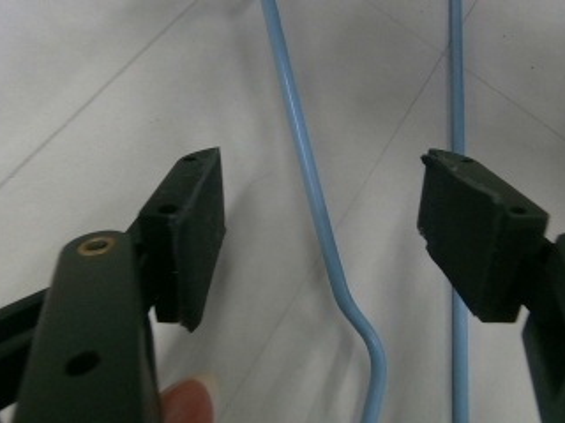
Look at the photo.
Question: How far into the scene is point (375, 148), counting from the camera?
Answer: I'd estimate 14.3 centimeters.

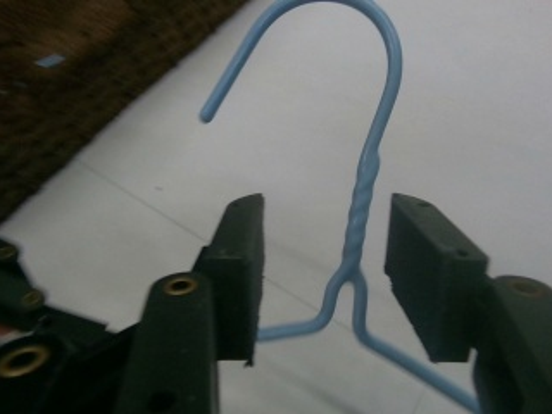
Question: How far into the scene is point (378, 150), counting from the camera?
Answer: I'd estimate 23.8 centimeters.

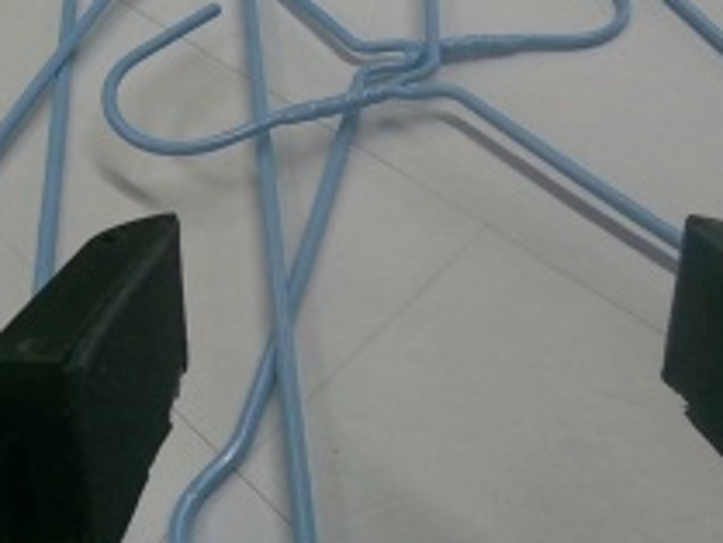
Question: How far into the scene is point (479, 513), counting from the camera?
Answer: I'd estimate 16.1 centimeters.

